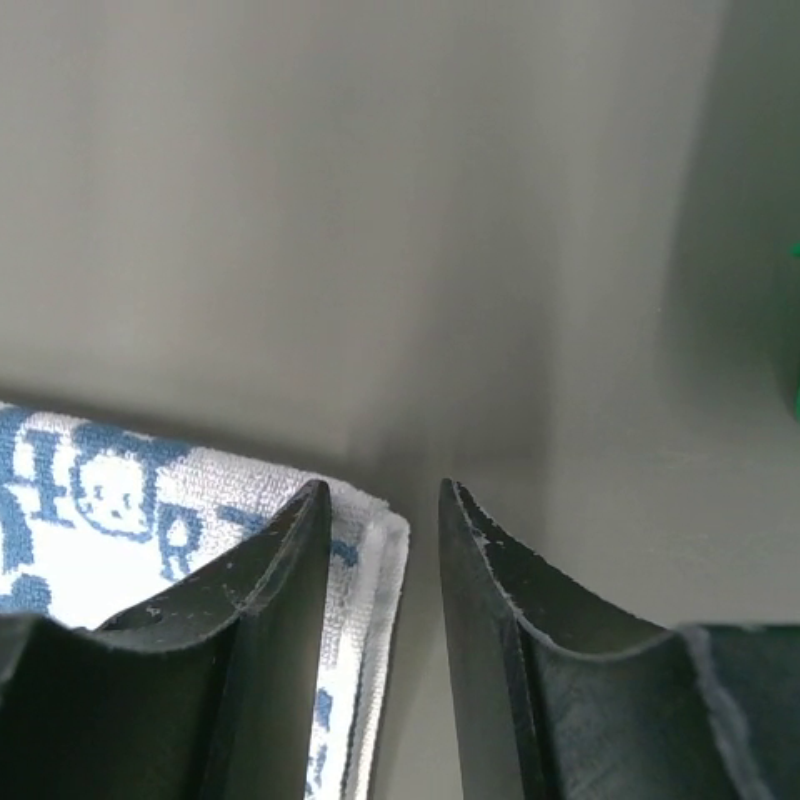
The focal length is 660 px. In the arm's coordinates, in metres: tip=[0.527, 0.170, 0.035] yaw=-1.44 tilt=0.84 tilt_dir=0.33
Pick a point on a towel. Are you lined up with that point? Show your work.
Towel: pixel (5, 507)
Where the gripper would land, going straight down: (393, 486)
Error right in the picture ≈ -0.102 m
Error up in the picture ≈ -0.009 m
Picture right, in the arm's axes = (cos(yaw), sin(yaw)) = (cos(-1.44), sin(-1.44)) = (0.130, -0.991)
Picture up, in the arm's axes = (-sin(yaw), cos(yaw)) = (0.991, 0.130)
Move = error right × picture right + error up × picture up = -0.102 × (0.130, -0.991) + (-0.009) × (0.991, 0.130) = (-0.022, 0.100) m
Target = tip + move = (0.527, 0.170) + (-0.022, 0.100) = (0.505, 0.270) m
Distance to move = √((-0.022)² + 0.100²) = 0.102 m
Lined up (within 0.02 m)? 0.102 ≥ 0.02, so no
